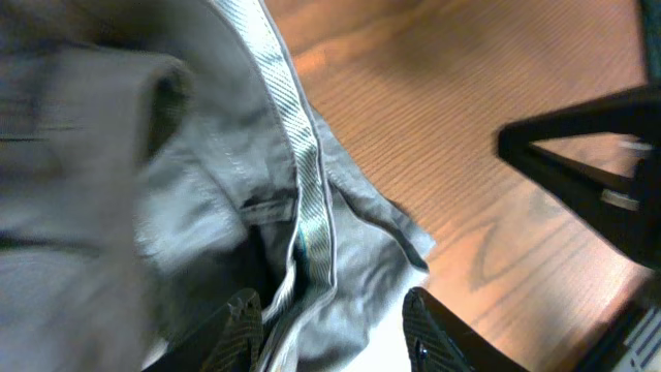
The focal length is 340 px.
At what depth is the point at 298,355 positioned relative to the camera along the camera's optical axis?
0.714ft

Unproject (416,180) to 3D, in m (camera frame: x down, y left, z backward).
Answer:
(-0.005, -0.065, -0.263)

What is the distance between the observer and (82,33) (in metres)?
0.174

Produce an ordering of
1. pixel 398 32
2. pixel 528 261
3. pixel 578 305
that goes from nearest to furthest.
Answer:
pixel 398 32 → pixel 528 261 → pixel 578 305

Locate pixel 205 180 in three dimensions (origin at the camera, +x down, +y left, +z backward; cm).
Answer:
(-0.4, 7.4, -19.2)

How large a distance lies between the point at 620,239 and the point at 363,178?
0.484ft

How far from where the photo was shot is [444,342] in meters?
0.064

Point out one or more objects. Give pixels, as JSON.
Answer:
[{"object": "striped waistband", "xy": [311, 196]}]

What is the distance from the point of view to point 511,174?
0.302 meters

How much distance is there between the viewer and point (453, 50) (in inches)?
10.54

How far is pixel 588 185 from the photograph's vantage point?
151 millimetres

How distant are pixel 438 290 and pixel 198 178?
20.8cm

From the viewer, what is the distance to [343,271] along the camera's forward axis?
0.733 feet

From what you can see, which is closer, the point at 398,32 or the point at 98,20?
the point at 98,20

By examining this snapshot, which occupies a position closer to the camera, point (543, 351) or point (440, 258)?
point (440, 258)

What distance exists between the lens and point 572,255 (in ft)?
1.127

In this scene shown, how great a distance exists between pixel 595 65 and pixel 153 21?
0.396 metres

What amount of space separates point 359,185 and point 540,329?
0.833 ft
